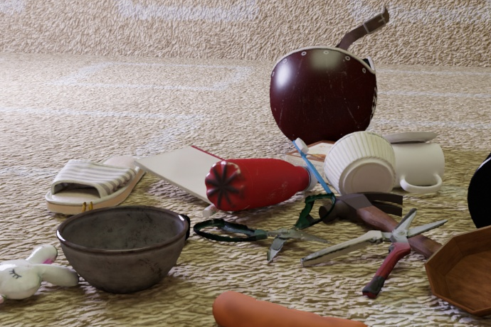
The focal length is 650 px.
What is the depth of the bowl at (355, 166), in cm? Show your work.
Edge pixels: (324, 162), (395, 162)
True size across the line of sight ≈ 11.1 cm
Apparent size = 395 − 324 = 71 px
Distance = focal length × true size / apparent size = 650 × 11.1 / 71 = 101.6 cm
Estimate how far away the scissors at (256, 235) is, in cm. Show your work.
Edge pixels: (195, 233), (335, 199)
True size across the line of sight ≈ 19.8 cm
Apparent size = √((335 − 195)² + (233 − 199)²) = 144 px
Distance = focal length × true size / apparent size = 650 × 19.8 / 144 = 89.4 cm
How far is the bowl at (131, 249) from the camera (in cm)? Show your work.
Edge pixels: (56, 233), (190, 233)
True size across the line of sight ≈ 15.3 cm
Apparent size = 190 − 56 = 134 px
Distance = focal length × true size / apparent size = 650 × 15.3 / 134 = 74.2 cm
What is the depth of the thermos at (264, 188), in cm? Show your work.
Edge pixels: (206, 189), (310, 175)
True size across the line of sight ≈ 16.0 cm
Apparent size = √((310 − 206)² + (189 − 175)²) = 105 px
Distance = focal length × true size / apparent size = 650 × 16.0 / 105 = 99.0 cm
